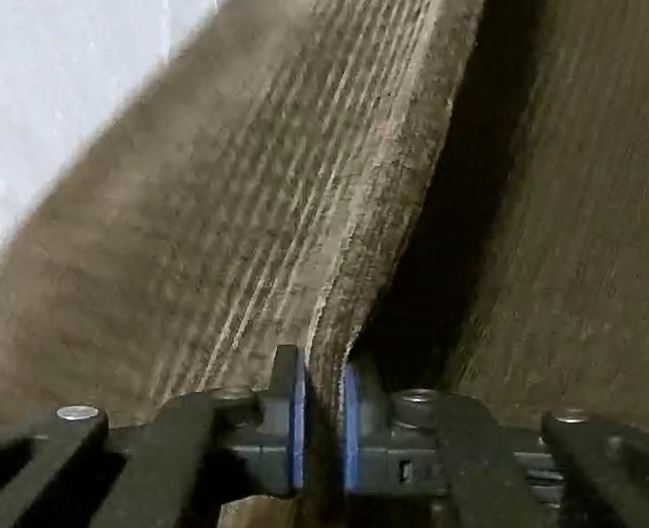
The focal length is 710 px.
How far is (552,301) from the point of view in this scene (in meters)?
0.203

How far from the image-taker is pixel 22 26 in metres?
0.409

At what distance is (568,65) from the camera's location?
0.258 meters

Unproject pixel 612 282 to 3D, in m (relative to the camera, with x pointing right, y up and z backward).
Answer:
(0.087, -0.007, -0.201)

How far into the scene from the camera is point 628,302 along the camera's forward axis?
0.196 meters

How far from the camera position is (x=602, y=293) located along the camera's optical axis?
0.656ft

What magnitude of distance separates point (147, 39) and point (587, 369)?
278mm

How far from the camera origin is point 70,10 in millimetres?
401

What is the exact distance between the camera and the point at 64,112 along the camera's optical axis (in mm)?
331

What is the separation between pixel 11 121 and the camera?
1.125ft

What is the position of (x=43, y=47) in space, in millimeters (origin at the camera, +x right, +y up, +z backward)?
(-168, 125, -382)

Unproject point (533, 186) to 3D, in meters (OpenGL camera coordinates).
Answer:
(0.070, 0.025, -0.229)

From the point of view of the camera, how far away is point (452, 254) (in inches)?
8.69
